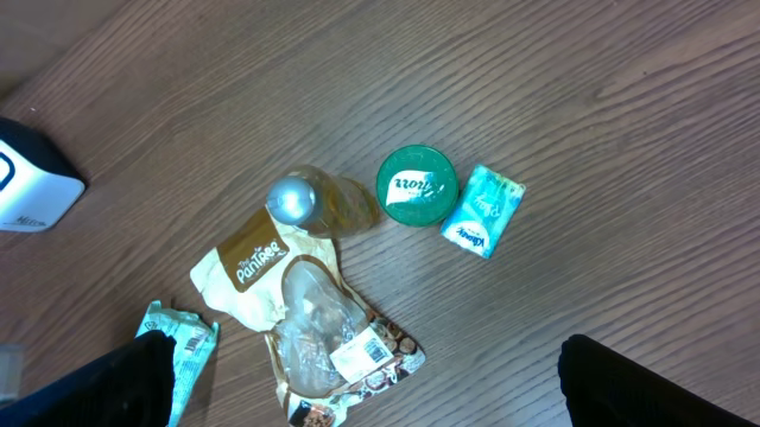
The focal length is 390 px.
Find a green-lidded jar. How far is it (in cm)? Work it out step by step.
Pixel: (418, 185)
Opposite edges: (377, 185), (457, 185)
Span in the image = 457 - 377 = 80 px
True span ≈ 6.3 cm
Distance = focal length × true span / span in the image = 390 × 6.3 / 80 = 30.7 cm
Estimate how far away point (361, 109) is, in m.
0.399
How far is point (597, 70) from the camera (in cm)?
35.9
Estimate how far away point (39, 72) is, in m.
0.474
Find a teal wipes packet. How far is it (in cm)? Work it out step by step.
Pixel: (473, 227)
Opposite edges: (463, 246), (502, 176)
Span in the image = √((502 - 463)² + (246 - 176)²) = 80 px
True span ≈ 7.3 cm
Distance = focal length × true span / span in the image = 390 × 7.3 / 80 = 35.6 cm
